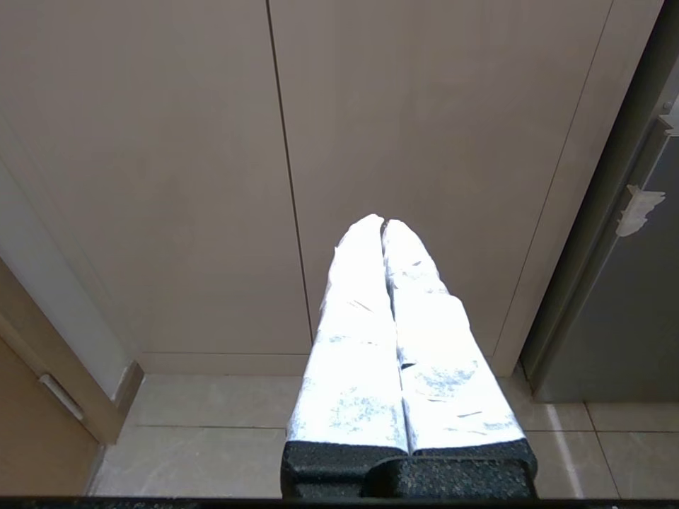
Q: Estimate depth: the cabinet doors at (283,177).
A: 79.7 cm
Q: Estimate how far from the lens the point at (66,433) is.
A: 97.8 cm
Q: Of the point at (88,411) and the point at (132,89), which has the smaller depth?
A: The point at (132,89)
Q: The cabinet doors at (283,177) to the point at (66,433), how far?
A: 73.4 cm
